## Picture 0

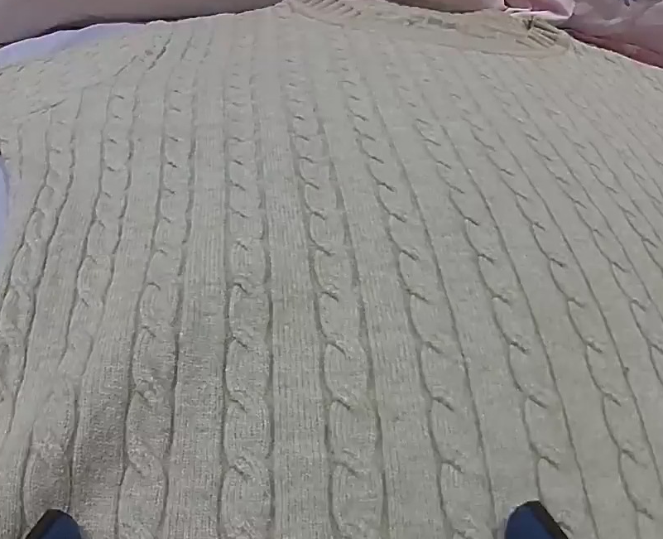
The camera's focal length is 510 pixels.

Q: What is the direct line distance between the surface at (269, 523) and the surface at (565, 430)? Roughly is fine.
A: 3 in
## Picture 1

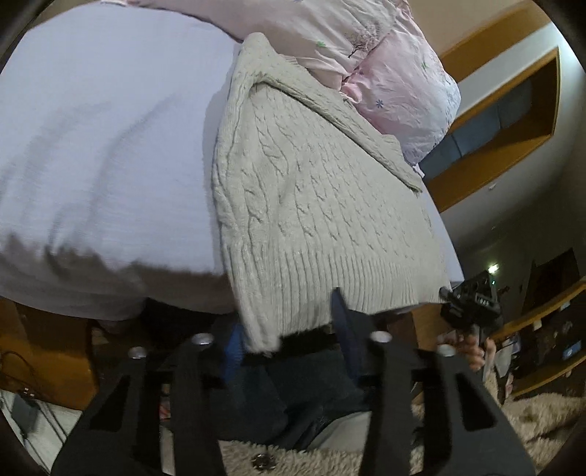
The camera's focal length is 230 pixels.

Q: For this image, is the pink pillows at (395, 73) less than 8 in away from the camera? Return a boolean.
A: false
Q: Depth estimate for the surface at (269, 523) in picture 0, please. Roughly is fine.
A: 4 in
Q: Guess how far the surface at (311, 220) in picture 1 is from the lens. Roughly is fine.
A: 6 in
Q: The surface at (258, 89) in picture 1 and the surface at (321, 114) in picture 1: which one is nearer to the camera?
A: the surface at (258, 89) in picture 1
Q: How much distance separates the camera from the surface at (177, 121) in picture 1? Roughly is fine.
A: 5 in
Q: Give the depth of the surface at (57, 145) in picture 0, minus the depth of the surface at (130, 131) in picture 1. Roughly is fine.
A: 4 in
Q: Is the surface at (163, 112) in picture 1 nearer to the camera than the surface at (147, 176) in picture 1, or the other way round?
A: the surface at (147, 176) in picture 1
